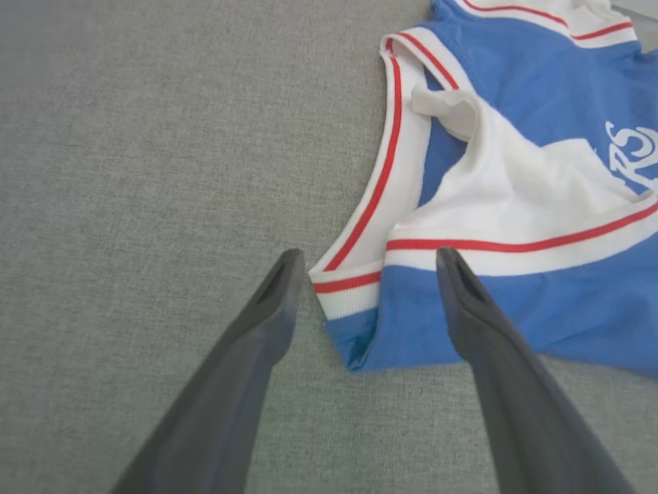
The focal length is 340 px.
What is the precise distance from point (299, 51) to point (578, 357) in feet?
0.727

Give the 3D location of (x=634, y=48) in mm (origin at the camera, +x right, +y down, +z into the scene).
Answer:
(231, -150, 218)

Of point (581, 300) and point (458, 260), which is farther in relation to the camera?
point (581, 300)

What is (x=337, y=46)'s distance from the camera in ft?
0.662

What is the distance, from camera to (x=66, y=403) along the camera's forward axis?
13.2cm

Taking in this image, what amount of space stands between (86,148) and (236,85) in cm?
8.1

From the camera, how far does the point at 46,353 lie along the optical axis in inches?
5.37

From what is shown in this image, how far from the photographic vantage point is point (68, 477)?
0.410 feet

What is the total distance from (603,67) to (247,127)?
0.851ft

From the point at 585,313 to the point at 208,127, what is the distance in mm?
203

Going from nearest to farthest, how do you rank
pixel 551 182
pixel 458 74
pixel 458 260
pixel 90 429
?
pixel 458 260 → pixel 90 429 → pixel 551 182 → pixel 458 74

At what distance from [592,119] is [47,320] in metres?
0.307

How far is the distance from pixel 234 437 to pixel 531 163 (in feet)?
0.565

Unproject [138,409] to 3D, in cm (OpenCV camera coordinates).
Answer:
(-7.2, 6.2, 13.2)

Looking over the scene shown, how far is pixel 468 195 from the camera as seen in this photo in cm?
14.9

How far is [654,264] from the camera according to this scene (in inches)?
5.93

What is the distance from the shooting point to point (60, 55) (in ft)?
0.615

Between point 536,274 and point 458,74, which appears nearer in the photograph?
point 536,274

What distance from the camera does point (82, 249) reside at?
0.492 feet

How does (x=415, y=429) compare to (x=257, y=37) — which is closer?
(x=415, y=429)

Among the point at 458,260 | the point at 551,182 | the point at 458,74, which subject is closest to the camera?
the point at 458,260

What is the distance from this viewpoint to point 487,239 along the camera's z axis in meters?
0.145

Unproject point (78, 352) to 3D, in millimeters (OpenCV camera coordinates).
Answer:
(-98, 41, 137)
